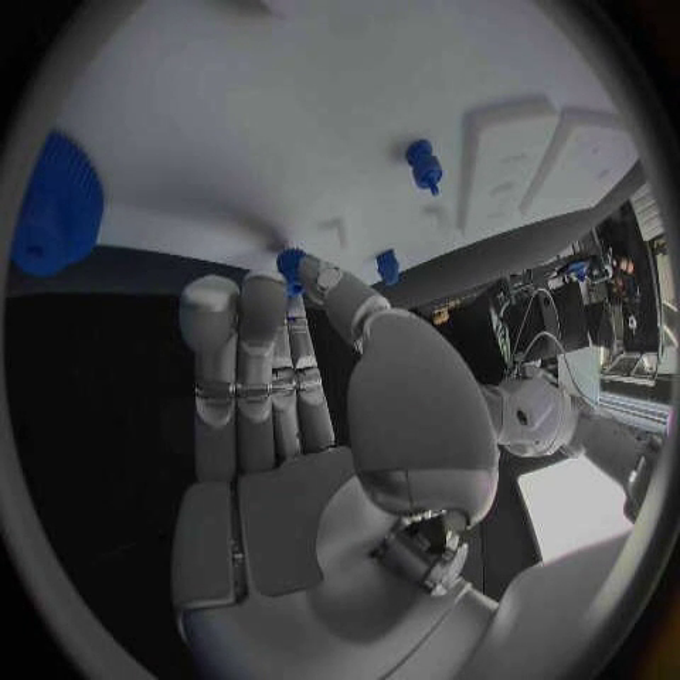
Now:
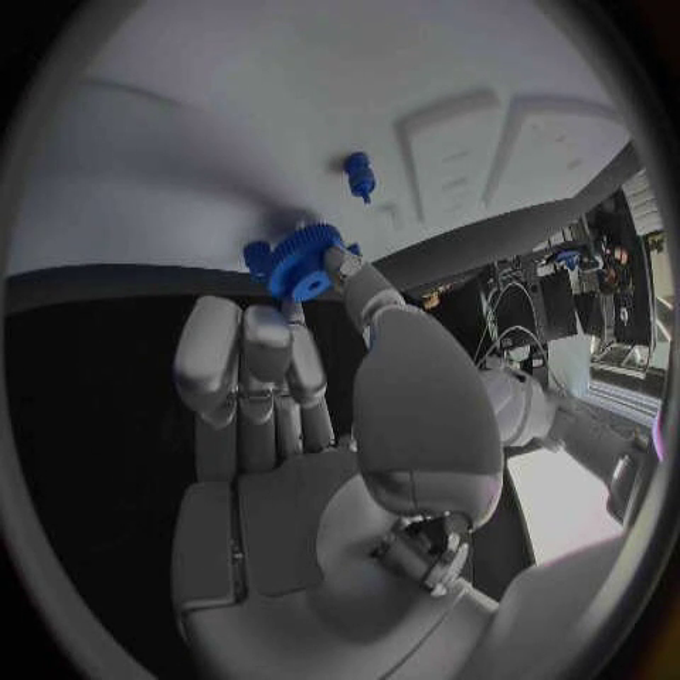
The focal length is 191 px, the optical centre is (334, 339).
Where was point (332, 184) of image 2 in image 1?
[389, 175]
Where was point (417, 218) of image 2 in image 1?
[458, 224]
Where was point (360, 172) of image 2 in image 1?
[428, 160]
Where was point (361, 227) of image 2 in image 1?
[404, 230]
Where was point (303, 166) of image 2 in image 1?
[367, 146]
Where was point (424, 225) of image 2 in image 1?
[463, 232]
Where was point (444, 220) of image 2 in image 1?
[481, 228]
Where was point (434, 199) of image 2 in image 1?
[480, 203]
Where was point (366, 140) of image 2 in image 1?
[435, 129]
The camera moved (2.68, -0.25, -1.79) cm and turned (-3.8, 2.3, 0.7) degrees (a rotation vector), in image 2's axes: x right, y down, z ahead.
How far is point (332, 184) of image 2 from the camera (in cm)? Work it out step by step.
Same point in image 1: (389, 175)
Lens distortion: too large to triangulate
Estimated depth ≈ 10.0 cm
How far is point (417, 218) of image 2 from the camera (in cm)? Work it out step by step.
Same point in image 1: (458, 224)
Lens distortion: too large to triangulate
Estimated depth ≈ 15.8 cm
